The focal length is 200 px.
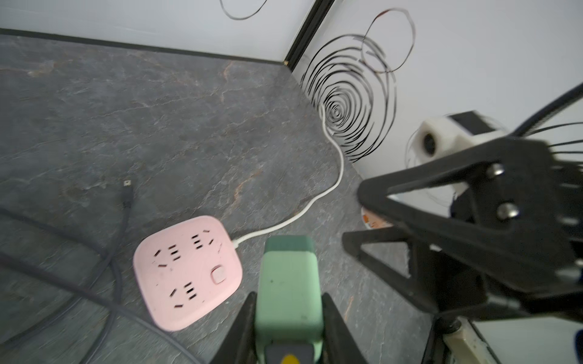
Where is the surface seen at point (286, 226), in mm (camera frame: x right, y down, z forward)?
(-5, 69, 352)

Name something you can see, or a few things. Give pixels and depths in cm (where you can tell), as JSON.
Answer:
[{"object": "white cord", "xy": [341, 172]}, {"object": "pink power strip", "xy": [186, 271], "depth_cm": 22.2}, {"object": "green adapter", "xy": [288, 277], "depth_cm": 8.7}]

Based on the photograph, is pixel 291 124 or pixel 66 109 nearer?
pixel 66 109

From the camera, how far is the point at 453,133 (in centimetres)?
16.1

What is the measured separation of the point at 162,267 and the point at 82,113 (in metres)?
0.223

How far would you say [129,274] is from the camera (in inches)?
8.65

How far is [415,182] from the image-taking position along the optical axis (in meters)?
0.114

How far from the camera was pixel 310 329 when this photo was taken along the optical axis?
0.073 meters

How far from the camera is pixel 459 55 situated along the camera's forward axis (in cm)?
39.9

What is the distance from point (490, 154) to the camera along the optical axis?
0.342 ft

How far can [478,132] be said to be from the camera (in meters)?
0.156

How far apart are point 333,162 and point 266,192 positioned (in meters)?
0.221

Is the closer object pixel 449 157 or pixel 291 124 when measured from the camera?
pixel 449 157

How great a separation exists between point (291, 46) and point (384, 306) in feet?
2.182

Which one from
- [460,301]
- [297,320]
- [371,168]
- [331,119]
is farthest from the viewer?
[331,119]

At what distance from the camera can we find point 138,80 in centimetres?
32.9

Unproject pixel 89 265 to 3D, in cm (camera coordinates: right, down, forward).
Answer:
(-20.3, 7.8, 20.7)

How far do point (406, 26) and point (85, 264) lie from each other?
652 millimetres
